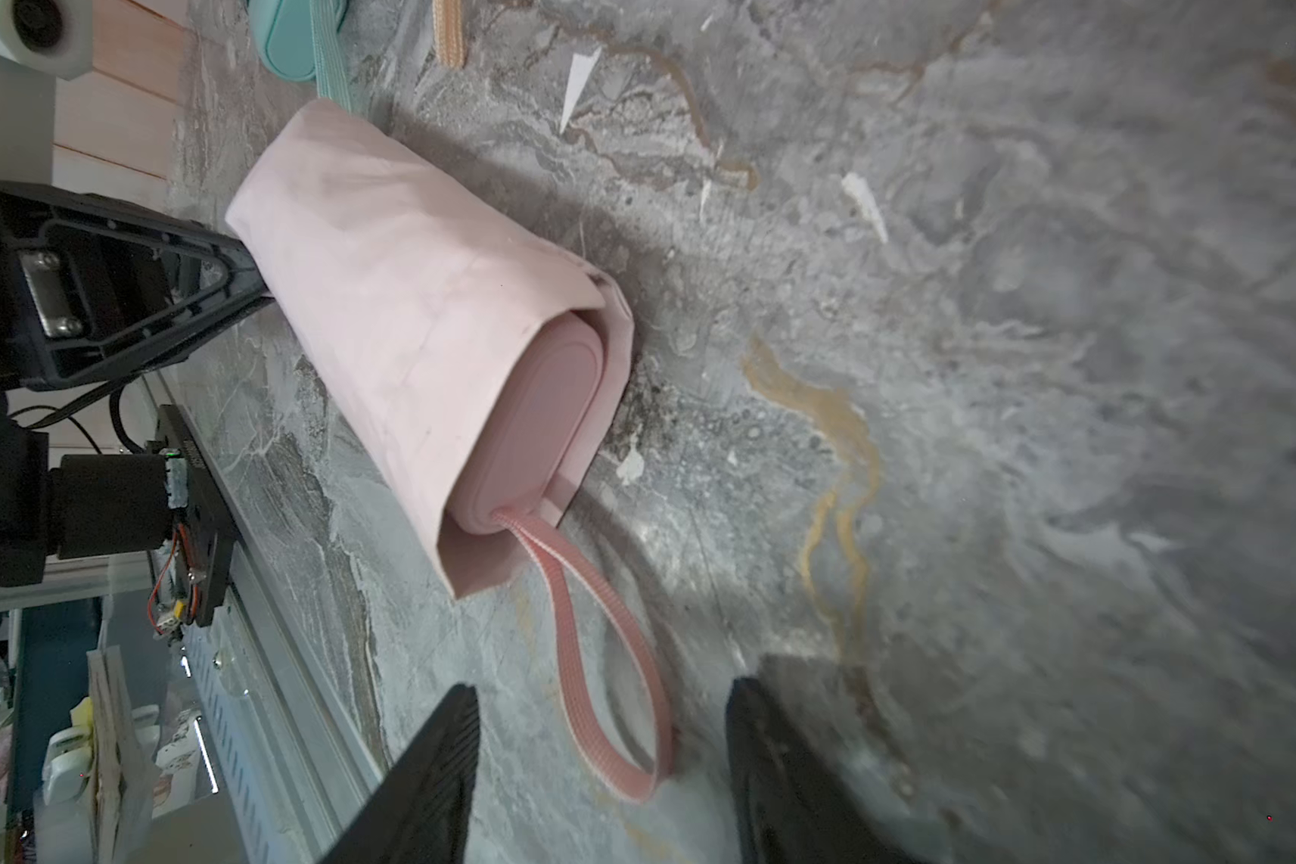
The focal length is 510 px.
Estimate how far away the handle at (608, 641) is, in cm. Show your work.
Actual size: about 2.0 cm
Edges: (558, 660), (641, 630)
Size in the image = sqrt((641 - 558)^2 + (660 - 630)^2) = 88 px
Depth = focal length * actual size / size in the image = 510 * 2.0 / 88 = 11.6 cm
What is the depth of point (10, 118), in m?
0.160
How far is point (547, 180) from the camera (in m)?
0.141
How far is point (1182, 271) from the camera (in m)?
0.065
